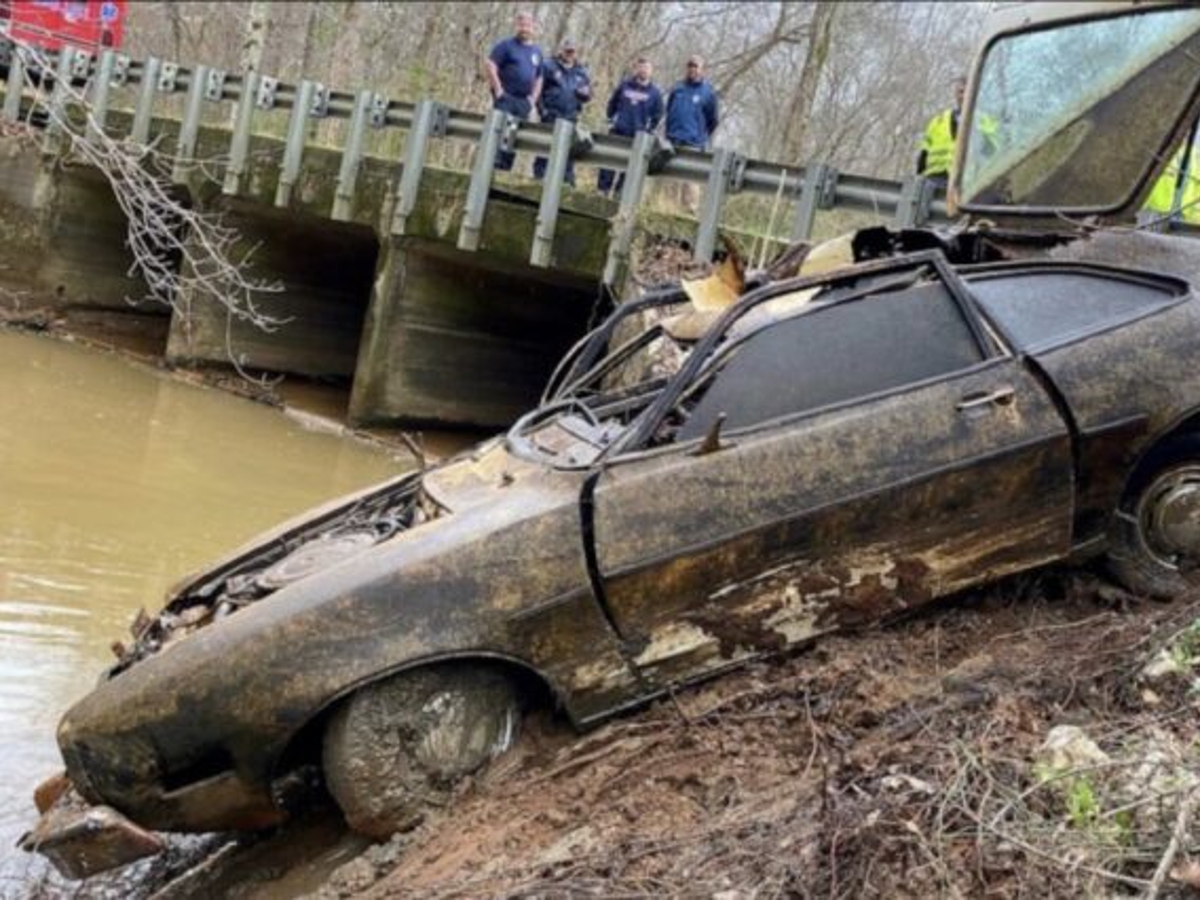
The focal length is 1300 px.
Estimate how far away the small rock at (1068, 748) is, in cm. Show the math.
Edge pixels: (1035, 761), (1109, 756)
True size ≈ 21.3 cm
Apparent size = √((1109 − 1035)² + (761 − 756)²) = 74 px
Depth = focal length × true size ÷ apparent size = 1300 × 21.3 ÷ 74 = 374.2 cm
